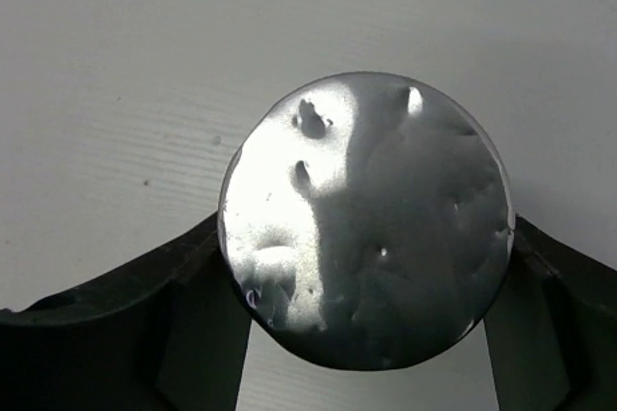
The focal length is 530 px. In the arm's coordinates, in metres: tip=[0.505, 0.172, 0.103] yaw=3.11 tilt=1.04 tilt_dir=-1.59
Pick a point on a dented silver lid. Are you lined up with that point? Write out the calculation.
Dented silver lid: pixel (367, 218)
Where the gripper would land, going straight down: (366, 205)
Gap right in the picture ≈ 0.002 m
Gap up in the picture ≈ -0.005 m
Picture right, in the arm's axes = (cos(yaw), sin(yaw)) = (cos(3.11), sin(3.11)) = (-1.000, 0.032)
Picture up, in the arm's axes = (-sin(yaw), cos(yaw)) = (-0.032, -1.000)
Move = gap right × picture right + gap up × picture up = 0.002 × (-1.000, 0.032) + (-0.005) × (-0.032, -1.000) = (-0.002, 0.005) m
Target = tip + move = (0.505, 0.172) + (-0.002, 0.005) = (0.503, 0.177) m
Length of the move = √((-0.002)² + 0.005²) = 0.005 m
Lined up (within 0.02 m)? 0.005 < 0.02, so yes
